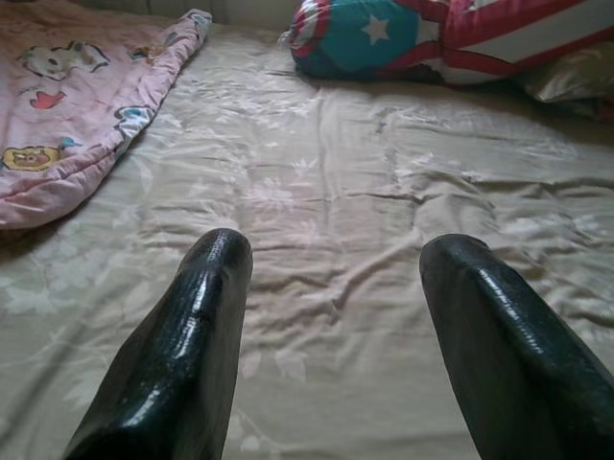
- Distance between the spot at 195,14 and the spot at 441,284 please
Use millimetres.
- approximately 1239 millimetres
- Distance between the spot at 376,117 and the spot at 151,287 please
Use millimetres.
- approximately 640 millimetres
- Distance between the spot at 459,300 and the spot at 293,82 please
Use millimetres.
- approximately 1002 millimetres
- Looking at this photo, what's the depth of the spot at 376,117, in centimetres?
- approximately 89.3 centimetres
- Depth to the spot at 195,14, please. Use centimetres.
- approximately 110.2 centimetres
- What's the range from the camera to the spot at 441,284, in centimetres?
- approximately 9.1 centimetres
